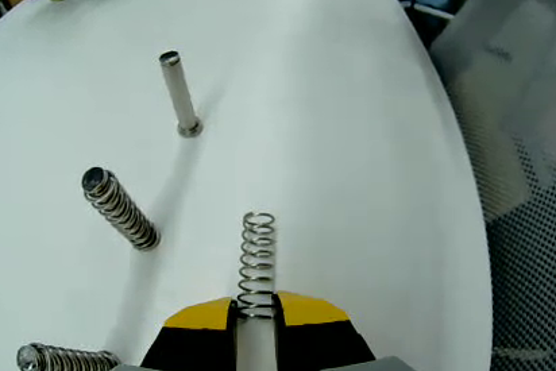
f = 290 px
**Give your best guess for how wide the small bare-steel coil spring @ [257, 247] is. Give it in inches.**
about 0.7 inches

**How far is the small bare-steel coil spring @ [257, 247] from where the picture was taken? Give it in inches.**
about 5.5 inches

